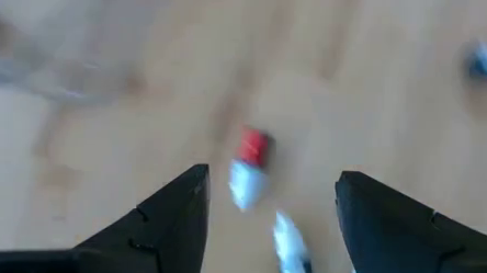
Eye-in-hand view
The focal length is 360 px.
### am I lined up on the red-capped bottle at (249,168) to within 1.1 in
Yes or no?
No

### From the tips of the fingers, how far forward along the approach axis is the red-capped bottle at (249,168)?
97 mm

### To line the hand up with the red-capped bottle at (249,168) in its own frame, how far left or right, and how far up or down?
Left by 7 mm and down by 47 mm

